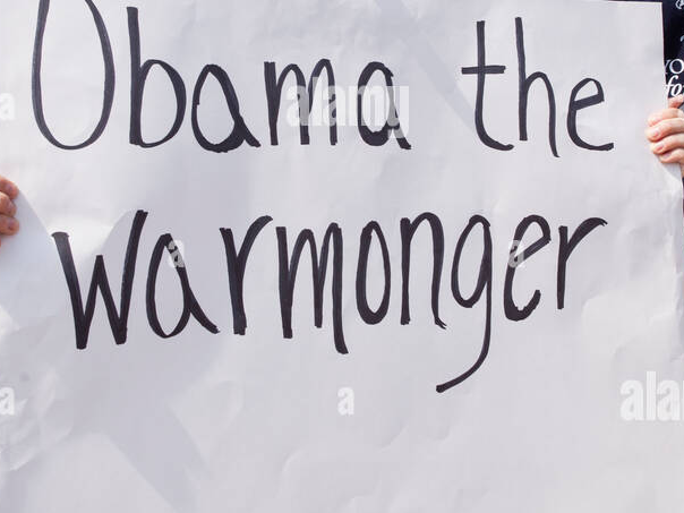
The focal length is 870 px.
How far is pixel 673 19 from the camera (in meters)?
1.75

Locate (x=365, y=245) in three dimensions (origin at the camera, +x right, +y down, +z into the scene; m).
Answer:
(0.04, -0.02, 1.48)

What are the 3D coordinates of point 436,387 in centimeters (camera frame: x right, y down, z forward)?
(16, 22, 150)

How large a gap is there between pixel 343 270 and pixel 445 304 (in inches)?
7.4

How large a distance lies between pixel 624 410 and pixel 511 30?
2.36 ft

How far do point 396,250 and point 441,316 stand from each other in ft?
0.44

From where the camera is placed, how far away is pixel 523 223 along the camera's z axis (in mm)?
1556

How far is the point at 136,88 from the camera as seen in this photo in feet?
4.61

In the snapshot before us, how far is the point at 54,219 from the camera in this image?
1.37 metres

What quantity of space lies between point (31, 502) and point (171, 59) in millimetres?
715

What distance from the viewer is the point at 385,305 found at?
4.89 ft

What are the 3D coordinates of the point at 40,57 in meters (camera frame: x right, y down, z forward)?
(-0.48, -0.32, 1.36)

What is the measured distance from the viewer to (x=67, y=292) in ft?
4.48

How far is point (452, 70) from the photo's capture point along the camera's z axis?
1521 millimetres

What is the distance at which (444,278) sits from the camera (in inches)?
59.6

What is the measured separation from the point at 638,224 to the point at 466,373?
1.42 ft

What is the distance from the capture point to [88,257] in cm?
138
